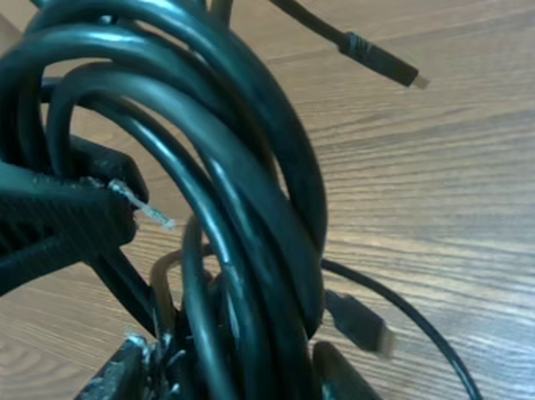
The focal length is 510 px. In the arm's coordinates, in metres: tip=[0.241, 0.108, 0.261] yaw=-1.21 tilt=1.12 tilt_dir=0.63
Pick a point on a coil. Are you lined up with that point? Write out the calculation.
Coil: pixel (230, 167)
Going straight down, the gripper lands at: (238, 364)
Offset right in the picture ≈ 0.018 m
Offset up in the picture ≈ 0.016 m
Picture right, in the arm's axes = (cos(yaw), sin(yaw)) = (cos(-1.21), sin(-1.21)) = (0.353, -0.936)
Picture up, in the arm's axes = (-sin(yaw), cos(yaw)) = (0.936, 0.353)
Move = offset right * picture right + offset up * picture up = 0.018 * (0.353, -0.936) + 0.016 * (0.936, 0.353) = (0.021, -0.011) m
New position = tip + move = (0.241, 0.108) + (0.021, -0.011) = (0.262, 0.097) m
Distance to move = sqrt(0.021^2 + (-0.011)^2) = 0.024 m
Lined up (within 0.02 m)? 0.024 >= 0.02, so no
